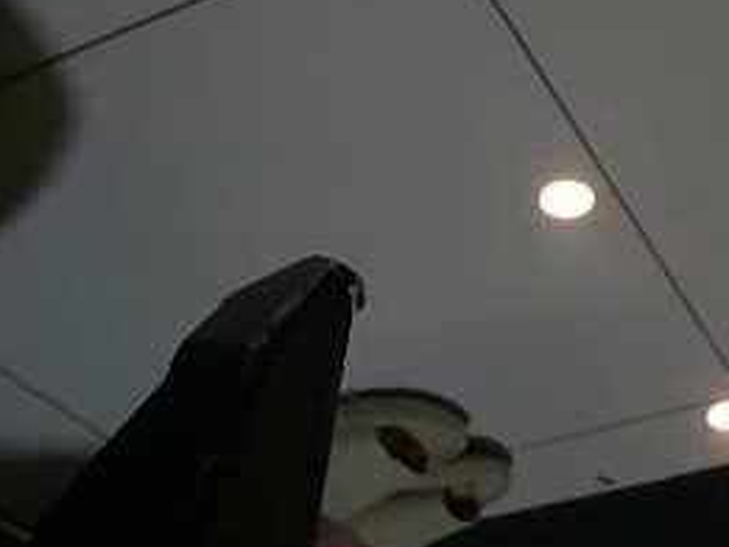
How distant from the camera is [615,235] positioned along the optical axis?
76.6 centimetres

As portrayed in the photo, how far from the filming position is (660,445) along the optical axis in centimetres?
97.6

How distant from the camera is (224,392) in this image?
8.5 centimetres

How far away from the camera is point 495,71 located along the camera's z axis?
0.662 m

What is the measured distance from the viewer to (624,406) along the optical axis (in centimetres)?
93.5

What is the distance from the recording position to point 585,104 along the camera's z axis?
0.664 meters

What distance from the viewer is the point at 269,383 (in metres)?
0.090

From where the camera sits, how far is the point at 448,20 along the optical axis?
2.092 ft

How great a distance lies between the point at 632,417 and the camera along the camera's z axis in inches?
37.36
